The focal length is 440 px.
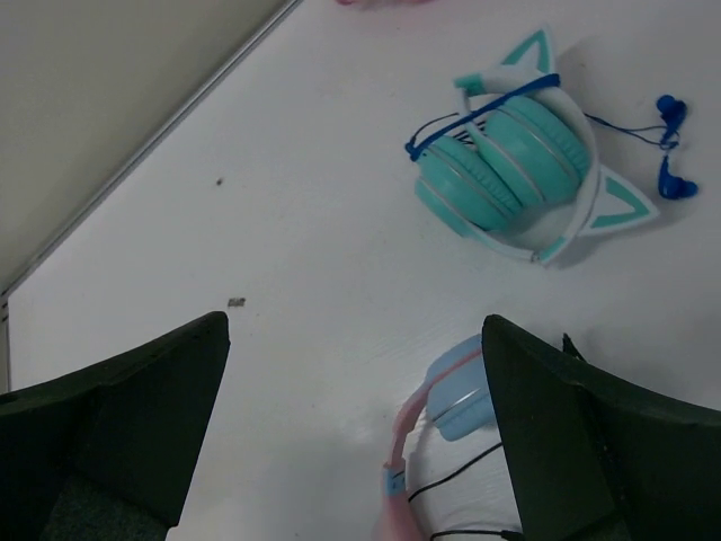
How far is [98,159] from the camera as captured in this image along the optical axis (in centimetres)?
70.4

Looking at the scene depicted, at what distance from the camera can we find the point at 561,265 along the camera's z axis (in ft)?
1.135

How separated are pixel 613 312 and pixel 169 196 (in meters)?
0.576

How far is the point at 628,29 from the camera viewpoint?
0.353m

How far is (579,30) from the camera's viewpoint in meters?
0.372

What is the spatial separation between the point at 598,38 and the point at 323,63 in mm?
296

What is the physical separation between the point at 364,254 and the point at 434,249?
74 millimetres

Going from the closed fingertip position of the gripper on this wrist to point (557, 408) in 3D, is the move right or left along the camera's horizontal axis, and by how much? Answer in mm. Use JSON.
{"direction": "right", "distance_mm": 44}

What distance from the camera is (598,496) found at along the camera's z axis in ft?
0.241

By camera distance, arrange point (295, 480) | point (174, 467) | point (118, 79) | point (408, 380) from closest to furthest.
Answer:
point (174, 467), point (408, 380), point (295, 480), point (118, 79)

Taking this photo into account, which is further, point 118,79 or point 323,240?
point 118,79

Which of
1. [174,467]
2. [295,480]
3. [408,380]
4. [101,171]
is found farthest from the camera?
[101,171]

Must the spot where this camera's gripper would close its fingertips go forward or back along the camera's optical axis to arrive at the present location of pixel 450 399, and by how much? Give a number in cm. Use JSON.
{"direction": "forward", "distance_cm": 14.8}

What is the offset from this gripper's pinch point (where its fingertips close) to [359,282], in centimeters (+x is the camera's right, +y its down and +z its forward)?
(-0.5, -0.4, 28.9)

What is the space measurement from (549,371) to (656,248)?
0.918ft

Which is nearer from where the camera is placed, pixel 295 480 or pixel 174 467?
pixel 174 467

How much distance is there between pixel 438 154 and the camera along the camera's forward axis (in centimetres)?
33.4

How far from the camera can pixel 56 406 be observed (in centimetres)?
7.1

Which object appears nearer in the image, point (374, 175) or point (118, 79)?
point (374, 175)

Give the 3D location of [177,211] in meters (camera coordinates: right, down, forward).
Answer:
(-0.269, -0.078, 0.613)

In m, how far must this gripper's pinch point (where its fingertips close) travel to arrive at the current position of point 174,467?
0.066

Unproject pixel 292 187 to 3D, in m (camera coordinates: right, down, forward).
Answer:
(-0.090, -0.092, 0.509)

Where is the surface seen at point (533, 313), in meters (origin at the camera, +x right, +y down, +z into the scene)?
(0.129, 0.037, 0.350)

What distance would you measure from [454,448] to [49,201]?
767 millimetres

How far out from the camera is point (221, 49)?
24.39 inches

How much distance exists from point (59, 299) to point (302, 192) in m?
0.527

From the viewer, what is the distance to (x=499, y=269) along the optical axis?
370 mm
